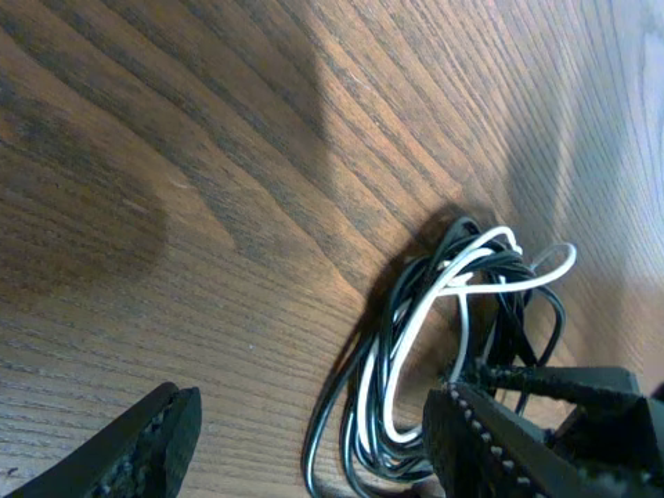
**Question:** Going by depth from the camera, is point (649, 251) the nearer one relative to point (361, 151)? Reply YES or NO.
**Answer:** NO

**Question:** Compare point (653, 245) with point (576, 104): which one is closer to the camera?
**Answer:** Point (576, 104)

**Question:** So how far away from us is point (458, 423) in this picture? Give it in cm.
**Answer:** 8.4 cm

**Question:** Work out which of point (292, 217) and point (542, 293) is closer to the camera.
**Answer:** Point (292, 217)

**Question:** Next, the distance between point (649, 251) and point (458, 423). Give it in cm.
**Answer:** 43.5 cm

